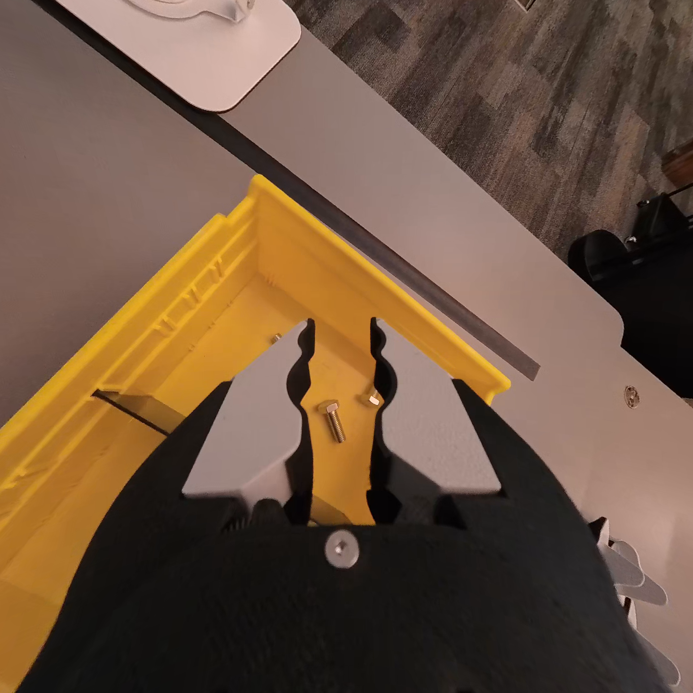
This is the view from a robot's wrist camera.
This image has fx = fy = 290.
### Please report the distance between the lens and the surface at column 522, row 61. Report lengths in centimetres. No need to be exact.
162 centimetres.

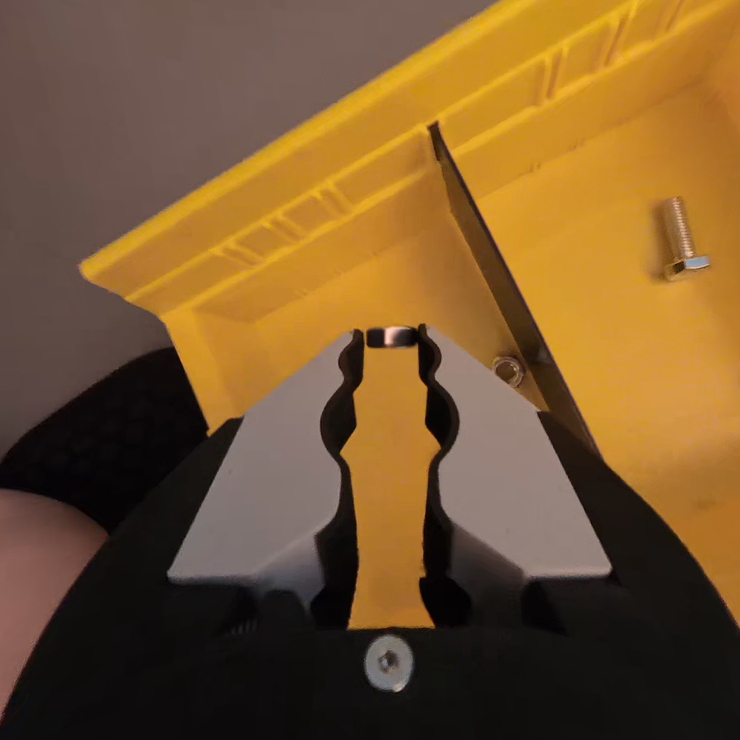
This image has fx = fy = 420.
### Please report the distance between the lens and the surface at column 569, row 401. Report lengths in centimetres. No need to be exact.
15 centimetres.

